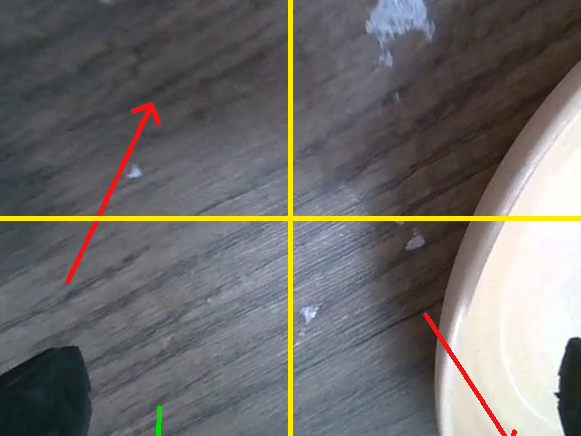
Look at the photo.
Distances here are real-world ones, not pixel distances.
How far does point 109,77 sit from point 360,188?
approximately 61mm
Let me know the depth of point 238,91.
approximately 112mm
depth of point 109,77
approximately 106mm
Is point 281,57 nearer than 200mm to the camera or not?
yes
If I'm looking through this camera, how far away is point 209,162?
approximately 117mm
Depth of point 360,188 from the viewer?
approximately 127mm
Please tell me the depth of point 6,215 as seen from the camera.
approximately 114mm
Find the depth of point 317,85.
approximately 114mm
